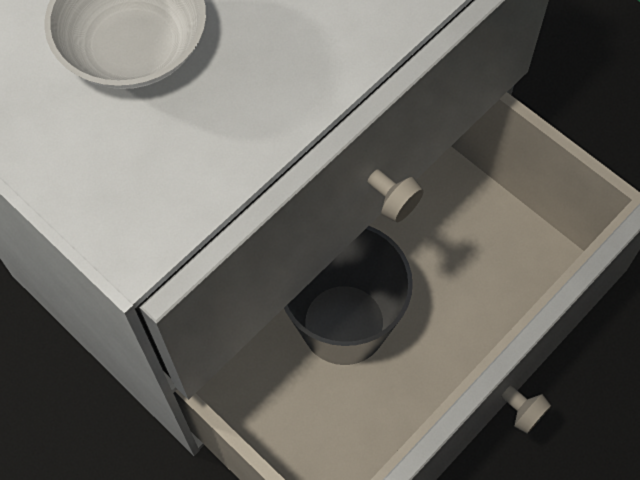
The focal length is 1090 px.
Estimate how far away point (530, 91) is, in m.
0.898
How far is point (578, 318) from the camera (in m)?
0.776
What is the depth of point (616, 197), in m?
0.741
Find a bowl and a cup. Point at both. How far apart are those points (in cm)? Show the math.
Bowl: pixel (123, 38), depth ≈ 57.6 cm
Cup: pixel (354, 300), depth ≈ 80.8 cm
Gap in the image plane ≈ 20.0 cm
Depth gap = 80.8 − 57.6 = 23.2 cm
Total distance = √(gap in the image plane² + depth gap²) = √(20.0² + 23.2²) = 30.6 cm
